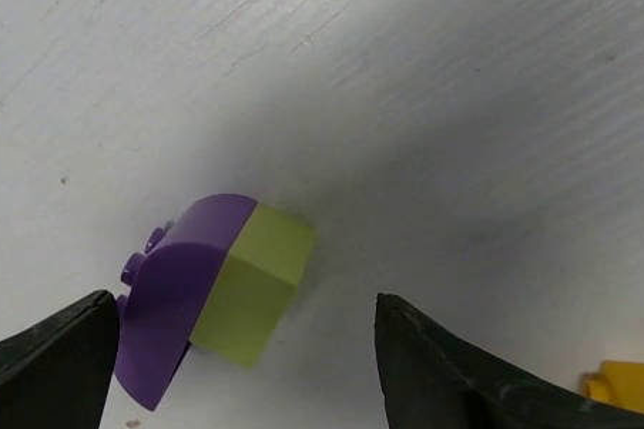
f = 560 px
[request] Is the horizontal gap from the purple plastic brick at (171,280) to the left edge bigger than half the image width?
[reply] No
[request] When the purple plastic brick at (171,280) is dragged toward the photo's centre, which side of it trails, left or right?
[reply] Left
